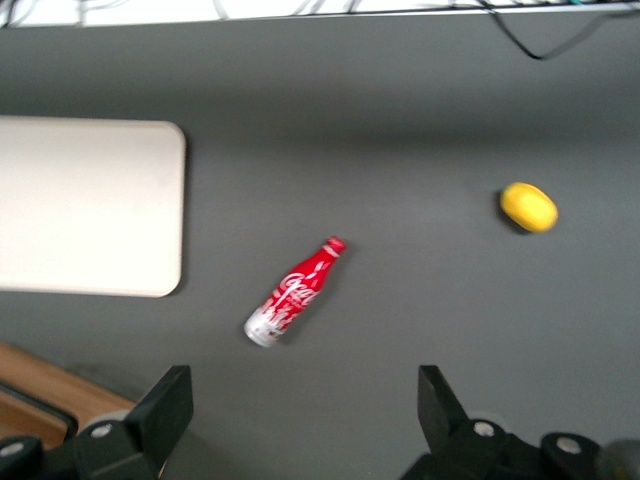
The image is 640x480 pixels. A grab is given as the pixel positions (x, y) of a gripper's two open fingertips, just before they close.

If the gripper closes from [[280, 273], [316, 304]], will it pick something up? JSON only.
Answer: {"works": true}

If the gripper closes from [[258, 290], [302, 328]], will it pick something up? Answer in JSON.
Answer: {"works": true}

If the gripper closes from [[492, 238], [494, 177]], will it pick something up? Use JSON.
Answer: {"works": false, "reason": "misses"}

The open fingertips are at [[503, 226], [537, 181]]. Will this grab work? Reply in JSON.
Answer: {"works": true}

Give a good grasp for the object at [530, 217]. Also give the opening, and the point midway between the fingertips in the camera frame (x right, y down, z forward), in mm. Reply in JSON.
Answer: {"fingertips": [[520, 236], [529, 180]], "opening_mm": 83, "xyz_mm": [294, -47, 562]}

